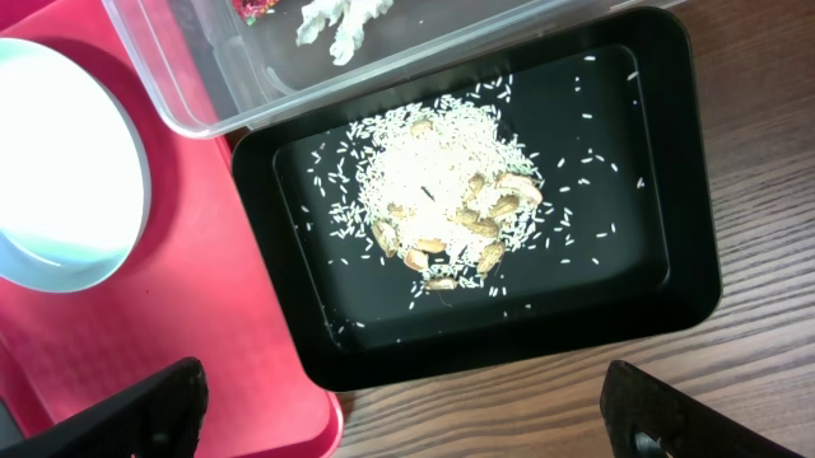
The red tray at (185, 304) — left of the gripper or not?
Yes.
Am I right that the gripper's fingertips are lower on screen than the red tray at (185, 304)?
Yes.
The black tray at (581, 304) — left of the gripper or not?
No.
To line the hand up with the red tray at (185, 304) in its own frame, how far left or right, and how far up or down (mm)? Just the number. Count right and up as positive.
[-177, -122]
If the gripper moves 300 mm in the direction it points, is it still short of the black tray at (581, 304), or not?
No.
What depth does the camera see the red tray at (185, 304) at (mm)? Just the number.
331
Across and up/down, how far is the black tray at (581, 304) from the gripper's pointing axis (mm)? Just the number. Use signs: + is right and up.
[123, -97]
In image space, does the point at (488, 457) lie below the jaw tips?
Yes.
